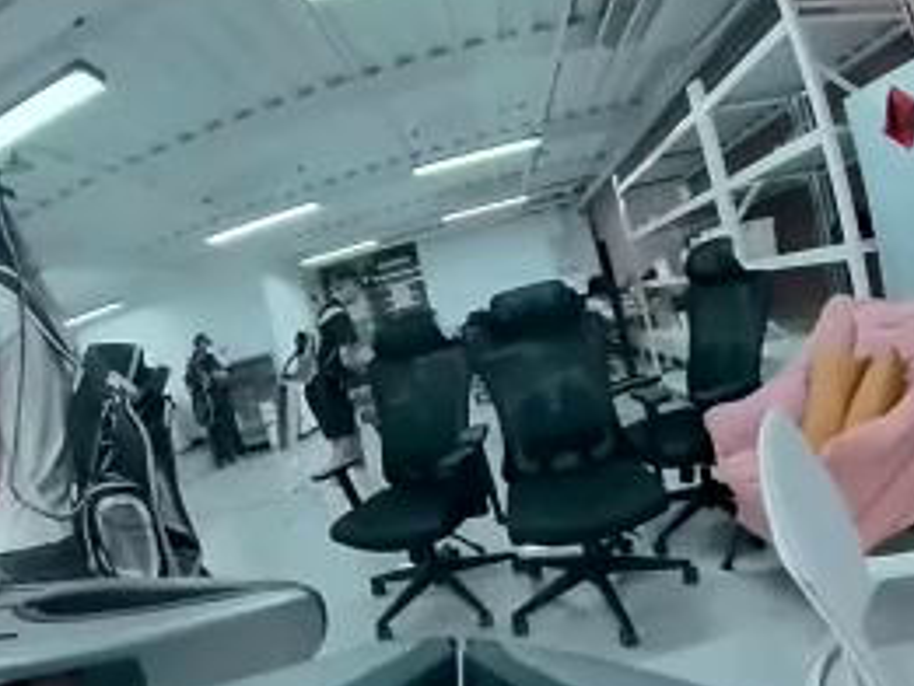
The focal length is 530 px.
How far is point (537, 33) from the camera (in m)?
3.279
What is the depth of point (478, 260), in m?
4.714
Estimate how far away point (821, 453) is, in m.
1.132
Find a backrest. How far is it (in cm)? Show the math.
Location: (541, 358)
Edge pixels: (487, 390), (603, 366)
Apparent size = √((603 − 487)² + (390 − 366)²) = 118 px
Physical size ≈ 44.3 cm
Distance from the camera = focal length × physical size ÷ apparent size = 530 × 44.3 ÷ 118 = 199.0 cm
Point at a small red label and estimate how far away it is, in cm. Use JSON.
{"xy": [905, 117], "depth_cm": 118.1}
